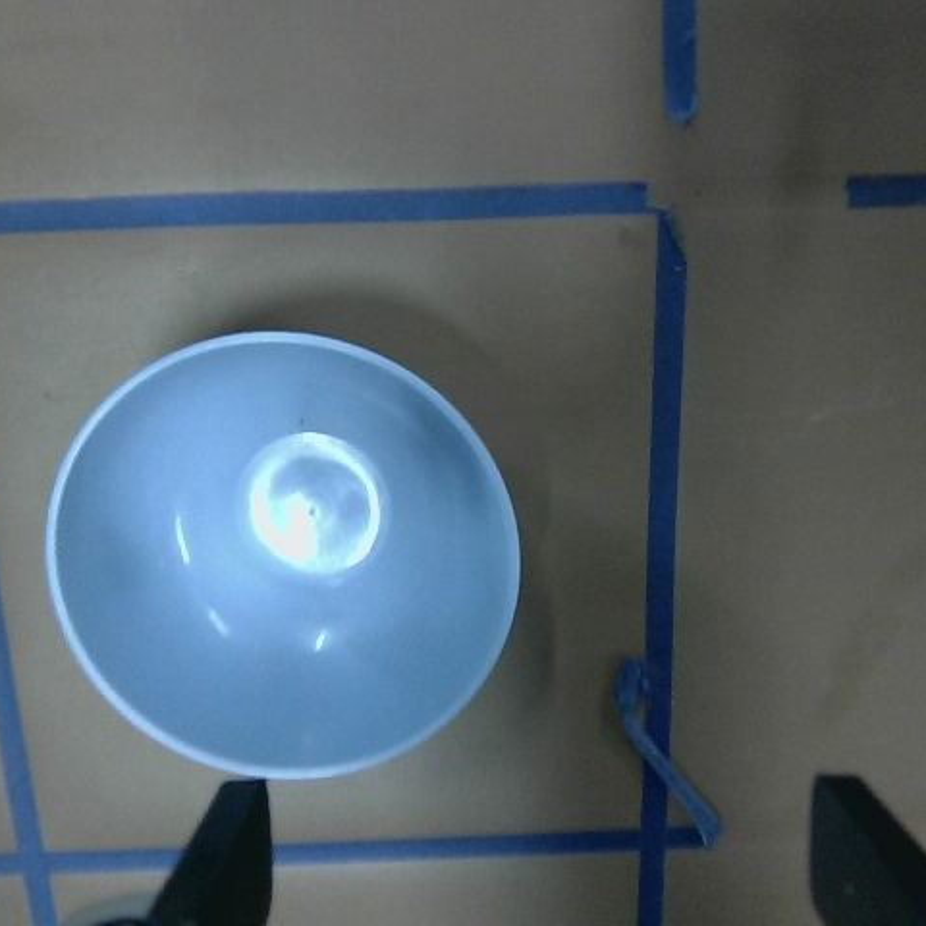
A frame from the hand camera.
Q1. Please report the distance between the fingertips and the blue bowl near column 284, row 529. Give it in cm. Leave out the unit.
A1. 17.2

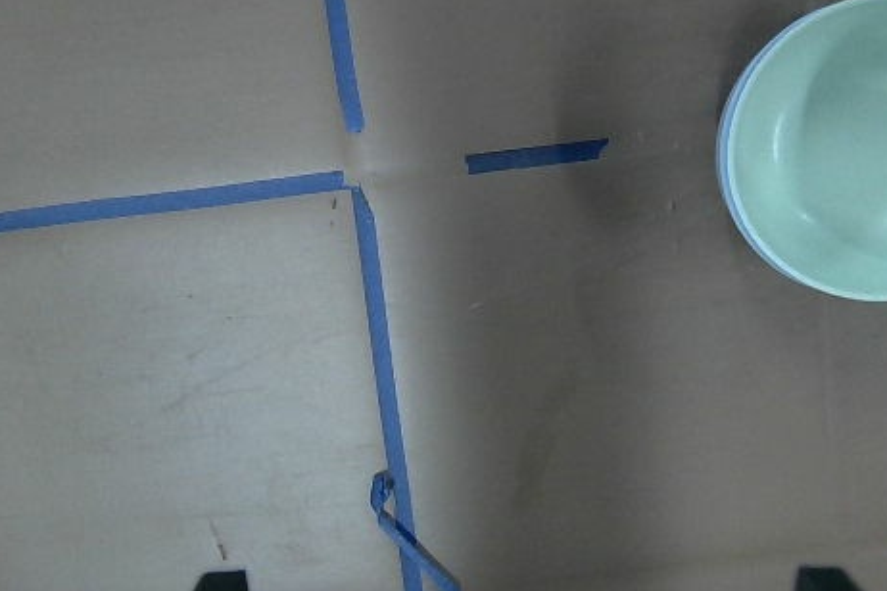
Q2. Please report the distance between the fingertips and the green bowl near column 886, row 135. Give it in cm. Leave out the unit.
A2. 37.3

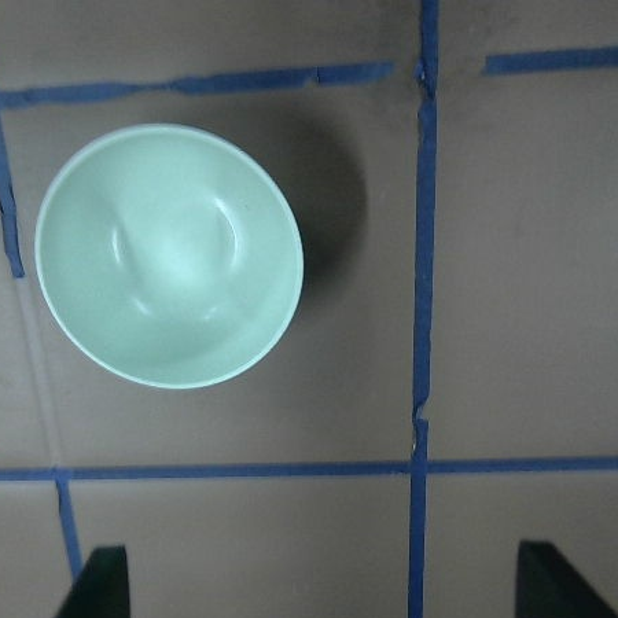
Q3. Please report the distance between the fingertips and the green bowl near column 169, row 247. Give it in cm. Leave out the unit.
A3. 24.4

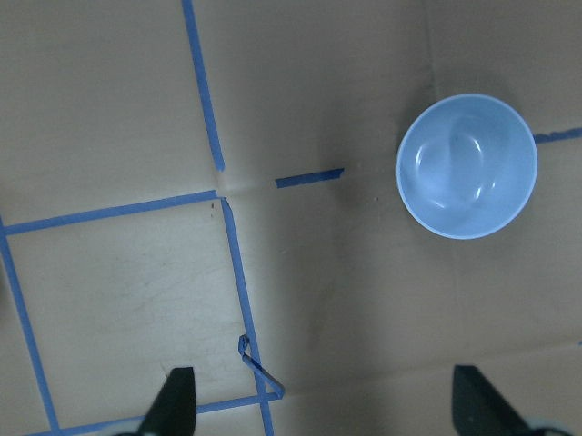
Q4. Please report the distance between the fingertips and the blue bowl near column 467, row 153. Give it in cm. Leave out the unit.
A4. 35.0

